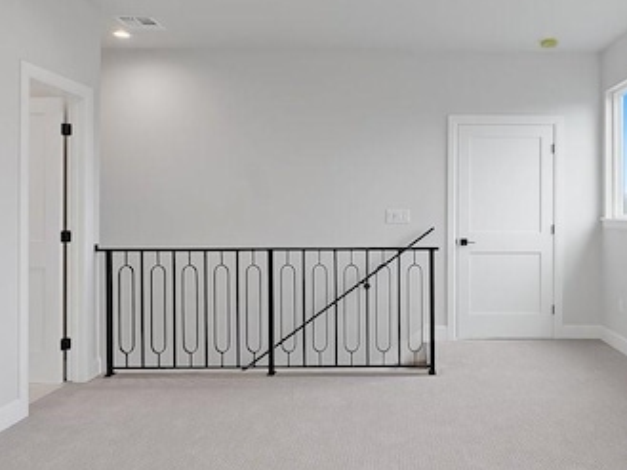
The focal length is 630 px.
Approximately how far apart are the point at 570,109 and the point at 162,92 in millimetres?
3685

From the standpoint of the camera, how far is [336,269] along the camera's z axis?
5.70 m

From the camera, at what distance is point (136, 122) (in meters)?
5.88

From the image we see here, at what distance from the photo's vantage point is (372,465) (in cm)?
296

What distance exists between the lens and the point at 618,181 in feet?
17.1

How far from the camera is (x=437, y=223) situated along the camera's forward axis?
5586 millimetres

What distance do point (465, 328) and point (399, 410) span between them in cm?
204

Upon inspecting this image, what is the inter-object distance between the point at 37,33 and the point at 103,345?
237cm

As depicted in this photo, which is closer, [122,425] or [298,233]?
[122,425]

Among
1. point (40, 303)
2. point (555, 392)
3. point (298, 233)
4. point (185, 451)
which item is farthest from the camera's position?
point (298, 233)

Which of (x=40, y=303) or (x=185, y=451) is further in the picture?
(x=40, y=303)

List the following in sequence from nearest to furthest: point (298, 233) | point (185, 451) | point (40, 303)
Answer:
1. point (185, 451)
2. point (40, 303)
3. point (298, 233)

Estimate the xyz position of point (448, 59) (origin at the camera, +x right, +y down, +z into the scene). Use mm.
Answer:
(1236, -1599, 5530)

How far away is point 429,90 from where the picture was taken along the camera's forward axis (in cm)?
555

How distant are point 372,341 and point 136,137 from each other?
9.23ft

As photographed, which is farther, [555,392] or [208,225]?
[208,225]

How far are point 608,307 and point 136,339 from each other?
4.27 meters

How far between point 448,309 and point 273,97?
249 centimetres

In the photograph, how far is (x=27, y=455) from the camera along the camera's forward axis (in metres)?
3.34

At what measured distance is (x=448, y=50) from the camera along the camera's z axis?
5439mm

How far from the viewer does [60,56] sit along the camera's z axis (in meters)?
4.24

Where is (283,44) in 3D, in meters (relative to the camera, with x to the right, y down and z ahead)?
(-0.25, -1.66, 5.50)

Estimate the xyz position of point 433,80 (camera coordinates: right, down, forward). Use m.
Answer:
(1.10, -1.40, 5.54)
